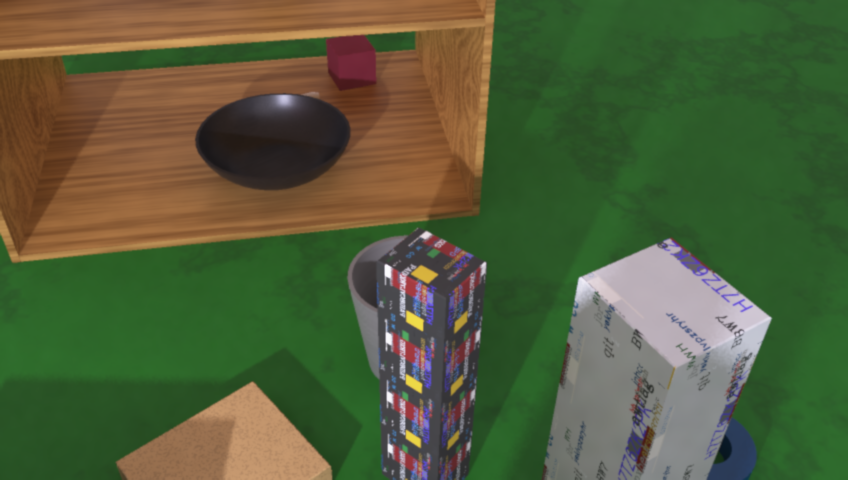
> Looking at this photo, would you say the block located at (351, 61) is nearer to the camera than the box located at (428, 356)?
A: No
B: Yes
A: No
> Looking at this photo, would you say the bowl located at (273, 140) is nearer to the camera than the spot at pixel (685, 359)?
A: Yes
B: No
B: No
> Looking at this photo, would you say the spot at pixel (344, 228) is nearer to the camera than the spot at pixel (302, 42)?
A: Yes
B: No
A: Yes
